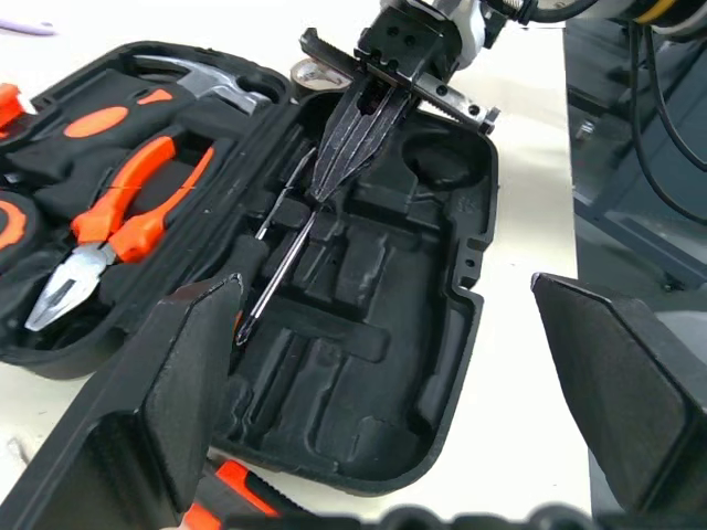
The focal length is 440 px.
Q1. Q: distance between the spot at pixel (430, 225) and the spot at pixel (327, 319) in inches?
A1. Around 3.5 inches

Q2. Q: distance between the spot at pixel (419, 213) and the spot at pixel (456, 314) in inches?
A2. Around 3.1 inches

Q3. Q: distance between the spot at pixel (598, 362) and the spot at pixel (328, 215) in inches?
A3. Around 7.2 inches

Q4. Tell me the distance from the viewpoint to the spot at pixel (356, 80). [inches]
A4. Around 9.6 inches

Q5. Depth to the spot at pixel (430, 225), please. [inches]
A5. Around 10.4 inches

